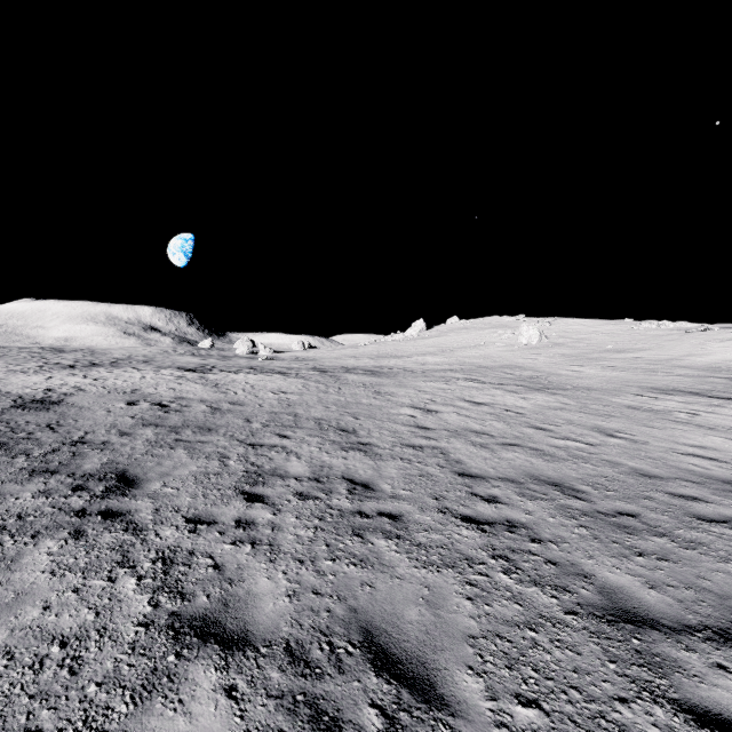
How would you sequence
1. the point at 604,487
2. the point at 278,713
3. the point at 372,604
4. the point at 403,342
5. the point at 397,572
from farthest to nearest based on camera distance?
the point at 403,342 → the point at 604,487 → the point at 397,572 → the point at 372,604 → the point at 278,713

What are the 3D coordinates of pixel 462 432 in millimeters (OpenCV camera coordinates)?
(3018, 2089, 11430)

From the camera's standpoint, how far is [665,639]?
346 centimetres

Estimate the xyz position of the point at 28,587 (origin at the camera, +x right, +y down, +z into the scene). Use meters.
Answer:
(-3.41, 2.23, 3.69)

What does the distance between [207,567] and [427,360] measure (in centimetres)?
3624

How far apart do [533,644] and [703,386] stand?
81.9 feet

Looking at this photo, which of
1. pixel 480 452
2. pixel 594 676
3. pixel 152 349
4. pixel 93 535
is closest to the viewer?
pixel 594 676

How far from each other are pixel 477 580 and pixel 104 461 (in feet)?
24.6

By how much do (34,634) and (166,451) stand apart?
18.5ft

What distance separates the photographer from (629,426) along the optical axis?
12.9 metres

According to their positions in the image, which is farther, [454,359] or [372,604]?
[454,359]

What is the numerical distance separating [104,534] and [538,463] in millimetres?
8529

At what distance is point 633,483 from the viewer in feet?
25.5

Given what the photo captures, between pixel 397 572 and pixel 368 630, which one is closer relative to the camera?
pixel 368 630

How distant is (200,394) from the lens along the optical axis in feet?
55.4

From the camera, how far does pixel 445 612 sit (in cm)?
366

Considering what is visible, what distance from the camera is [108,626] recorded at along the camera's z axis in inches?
128

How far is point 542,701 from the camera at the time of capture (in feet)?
9.05

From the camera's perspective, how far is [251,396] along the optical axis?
659 inches

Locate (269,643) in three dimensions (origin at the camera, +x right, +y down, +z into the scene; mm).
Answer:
(-834, 2395, 3160)

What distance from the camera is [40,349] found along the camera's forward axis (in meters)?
50.6

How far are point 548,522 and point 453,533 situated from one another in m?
1.71

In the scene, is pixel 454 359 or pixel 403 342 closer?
pixel 454 359
